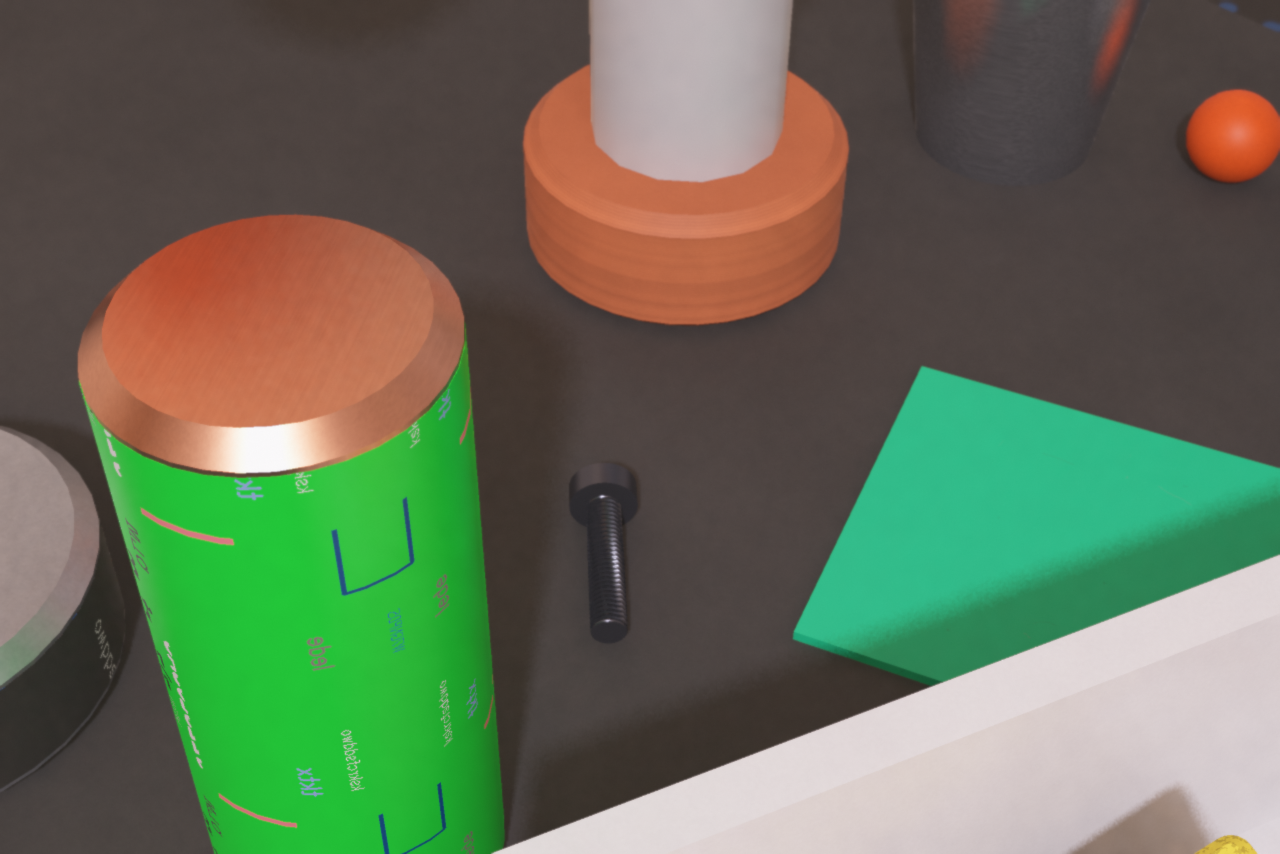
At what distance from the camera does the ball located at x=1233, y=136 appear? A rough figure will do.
About 47 cm
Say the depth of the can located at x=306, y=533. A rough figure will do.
About 24 cm
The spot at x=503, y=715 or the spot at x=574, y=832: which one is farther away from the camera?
The spot at x=503, y=715
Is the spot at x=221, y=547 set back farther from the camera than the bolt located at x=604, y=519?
No
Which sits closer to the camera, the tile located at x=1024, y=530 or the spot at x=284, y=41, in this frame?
The tile located at x=1024, y=530
